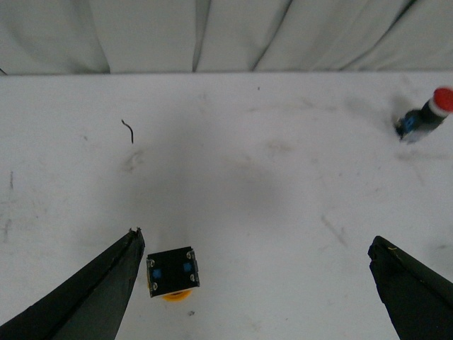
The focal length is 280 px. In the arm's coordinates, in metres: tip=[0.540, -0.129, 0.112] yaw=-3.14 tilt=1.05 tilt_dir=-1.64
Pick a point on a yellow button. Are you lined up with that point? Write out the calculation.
Yellow button: pixel (171, 272)
Spot straight below the gripper: (204, 296)
Gap right in the picture ≈ -0.030 m
Gap up in the picture ≈ 0.008 m
Picture right, in the arm's axes = (cos(yaw), sin(yaw)) = (cos(-3.14), sin(-3.14)) = (-1.000, -0.002)
Picture up, in the arm's axes = (-sin(yaw), cos(yaw)) = (0.002, -1.000)
Move = gap right * picture right + gap up * picture up = -0.030 * (-1.000, -0.002) + 0.008 * (0.002, -1.000) = (0.030, -0.008) m
Goal = tip + move = (0.540, -0.129) + (0.030, -0.008) = (0.570, -0.137) m
Length of the move = sqrt(0.030^2 + (-0.008)^2) = 0.031 m
Lined up (within 0.02 m)? 0.031 >= 0.02, so no
